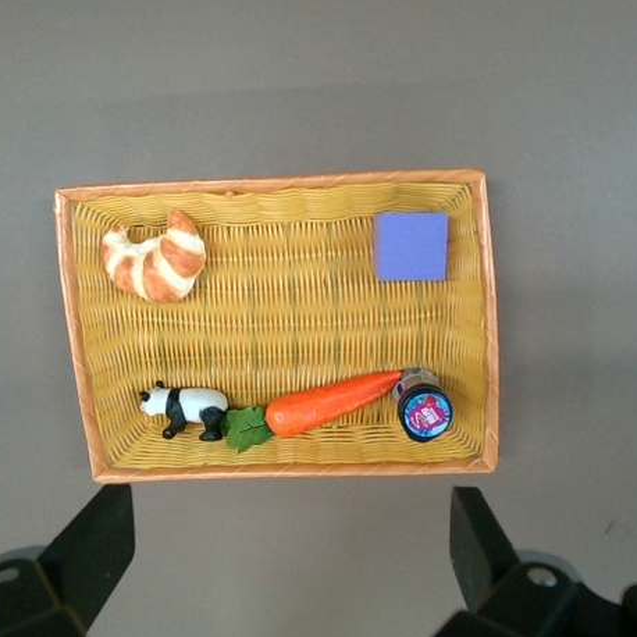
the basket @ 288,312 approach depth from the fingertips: 40.0 cm.
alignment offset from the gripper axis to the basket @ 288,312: Left 2.9 cm and up 3.0 cm.
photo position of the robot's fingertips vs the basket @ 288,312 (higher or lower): Lower.
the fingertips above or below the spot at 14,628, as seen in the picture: Above.
